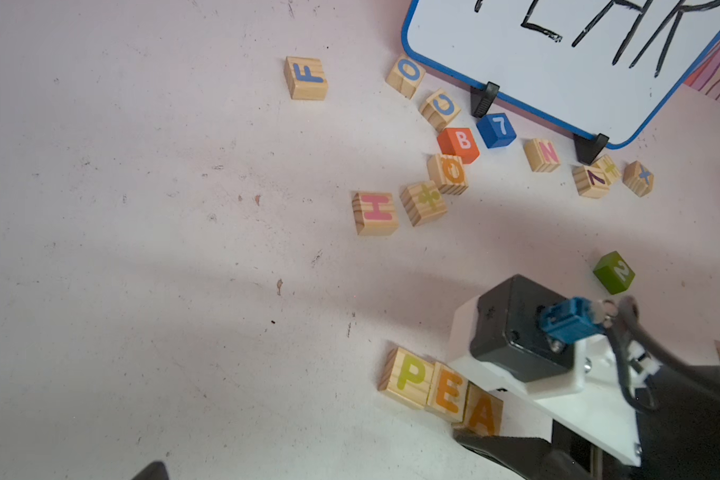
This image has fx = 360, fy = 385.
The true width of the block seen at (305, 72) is 1.3 inches.
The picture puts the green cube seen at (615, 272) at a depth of 13.7 inches.
